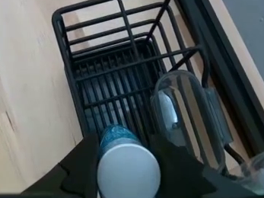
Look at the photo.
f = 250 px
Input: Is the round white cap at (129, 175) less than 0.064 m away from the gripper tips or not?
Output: yep
